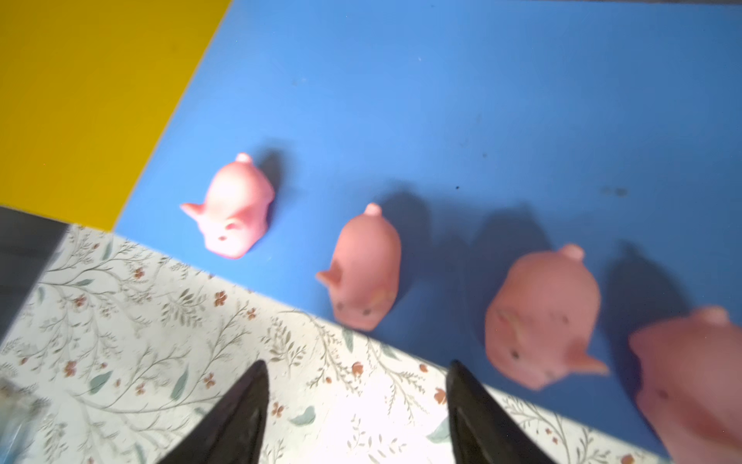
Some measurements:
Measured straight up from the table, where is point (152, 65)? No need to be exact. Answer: 24 millimetres
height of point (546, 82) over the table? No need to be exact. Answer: 0 millimetres
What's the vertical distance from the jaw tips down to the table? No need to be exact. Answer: 27 millimetres
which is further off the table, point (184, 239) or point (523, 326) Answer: point (523, 326)
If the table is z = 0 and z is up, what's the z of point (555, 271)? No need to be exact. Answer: 23 millimetres
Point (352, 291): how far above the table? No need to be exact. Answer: 23 millimetres
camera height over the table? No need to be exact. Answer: 129 millimetres
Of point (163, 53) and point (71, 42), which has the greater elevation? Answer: point (71, 42)
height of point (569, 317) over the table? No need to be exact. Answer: 24 millimetres
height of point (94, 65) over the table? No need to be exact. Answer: 47 millimetres
